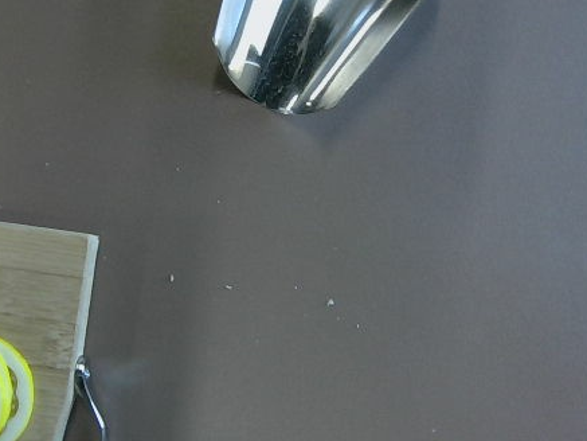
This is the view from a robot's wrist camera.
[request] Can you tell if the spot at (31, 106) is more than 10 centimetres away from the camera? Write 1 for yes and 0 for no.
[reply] 1
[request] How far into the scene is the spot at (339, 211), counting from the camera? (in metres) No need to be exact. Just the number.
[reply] 0.32
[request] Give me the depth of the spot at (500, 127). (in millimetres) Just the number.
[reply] 323
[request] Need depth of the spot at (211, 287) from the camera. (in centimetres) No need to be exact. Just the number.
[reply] 32
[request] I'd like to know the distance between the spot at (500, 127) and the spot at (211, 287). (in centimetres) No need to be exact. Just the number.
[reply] 17
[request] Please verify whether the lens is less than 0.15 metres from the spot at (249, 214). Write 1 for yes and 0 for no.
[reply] 0
